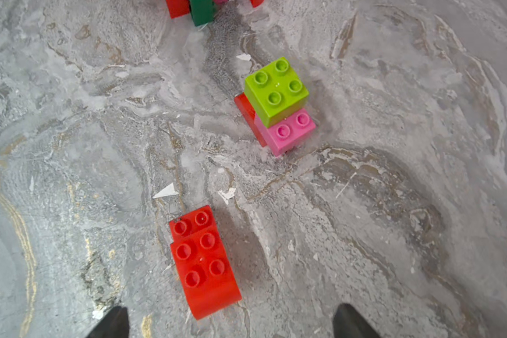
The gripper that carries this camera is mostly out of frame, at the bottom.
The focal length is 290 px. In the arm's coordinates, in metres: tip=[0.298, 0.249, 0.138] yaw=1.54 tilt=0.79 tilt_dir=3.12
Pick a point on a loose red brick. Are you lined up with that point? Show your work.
Loose red brick: at (203, 260)
Going straight down, the gripper lands at: (236, 293)
Offset right in the image ≈ -0.022 m
Offset up in the image ≈ 0.018 m
Image right, in the arm's axes = (cos(yaw), sin(yaw)) = (cos(1.54), sin(1.54)) = (0.031, 1.000)
Image up, in the arm's axes = (-sin(yaw), cos(yaw)) = (-1.000, 0.031)
Move = offset right × image right + offset up × image up = -0.022 × (0.031, 1.000) + 0.018 × (-1.000, 0.031) = (-0.019, -0.021) m
New position = tip + move = (0.298, 0.249) + (-0.019, -0.021) = (0.279, 0.228) m
Distance to move = √((-0.019)² + (-0.021)²) = 0.028 m
Lined up (within 0.02 m)? 0.028 ≥ 0.02, so no
